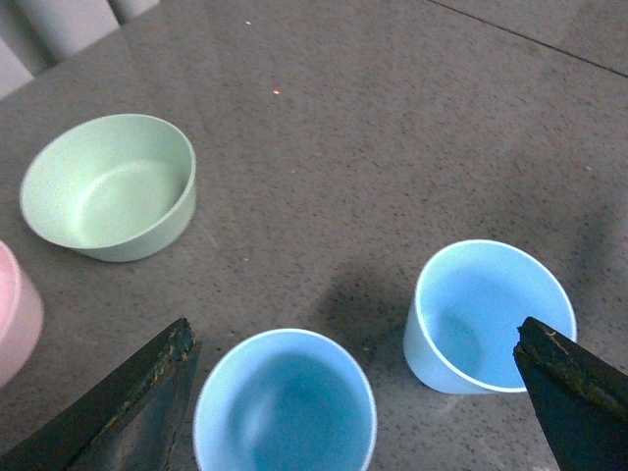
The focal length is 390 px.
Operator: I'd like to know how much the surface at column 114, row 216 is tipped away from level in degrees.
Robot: 3 degrees
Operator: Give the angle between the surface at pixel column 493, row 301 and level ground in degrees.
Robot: 82 degrees
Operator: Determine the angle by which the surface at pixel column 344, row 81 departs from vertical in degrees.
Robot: 90 degrees
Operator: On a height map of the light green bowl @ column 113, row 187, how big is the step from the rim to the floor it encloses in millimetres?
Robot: 42 mm
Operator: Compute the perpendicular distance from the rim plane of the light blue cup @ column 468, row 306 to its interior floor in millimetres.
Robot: 81 mm
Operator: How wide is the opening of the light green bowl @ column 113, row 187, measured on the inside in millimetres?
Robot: 111 mm
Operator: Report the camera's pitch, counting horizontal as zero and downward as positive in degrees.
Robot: 61 degrees
